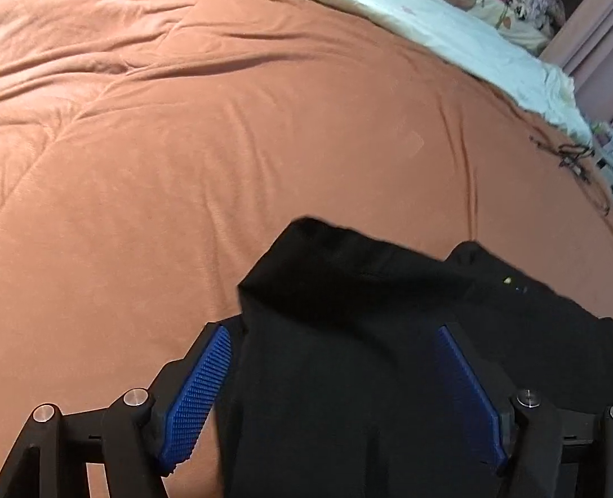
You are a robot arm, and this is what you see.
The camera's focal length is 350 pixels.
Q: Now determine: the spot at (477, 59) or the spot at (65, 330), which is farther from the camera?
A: The spot at (477, 59) is farther.
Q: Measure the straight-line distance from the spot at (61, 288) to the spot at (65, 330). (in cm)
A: Roughly 3.3 centimetres.
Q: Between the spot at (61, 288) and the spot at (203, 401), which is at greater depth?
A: The spot at (61, 288) sits farther back.
